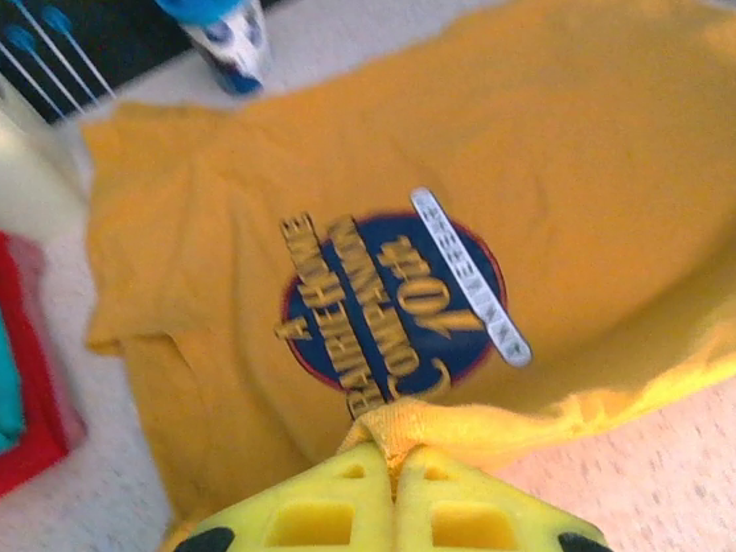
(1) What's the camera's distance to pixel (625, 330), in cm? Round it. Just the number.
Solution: 32
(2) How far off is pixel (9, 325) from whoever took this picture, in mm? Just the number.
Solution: 368
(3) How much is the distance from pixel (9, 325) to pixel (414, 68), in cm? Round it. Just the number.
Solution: 40
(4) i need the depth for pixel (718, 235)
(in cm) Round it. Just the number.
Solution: 35
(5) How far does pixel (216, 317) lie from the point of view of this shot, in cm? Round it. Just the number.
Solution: 39
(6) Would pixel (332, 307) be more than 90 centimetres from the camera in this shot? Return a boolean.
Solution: false
